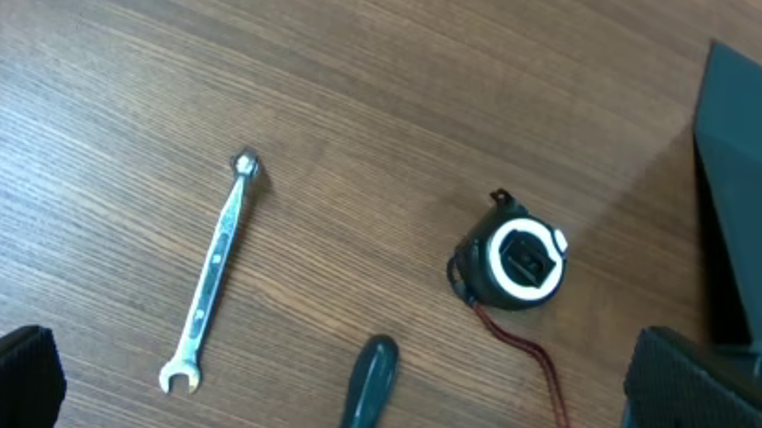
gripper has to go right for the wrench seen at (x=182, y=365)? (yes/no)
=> No
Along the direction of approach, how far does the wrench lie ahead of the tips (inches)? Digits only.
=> 6.0
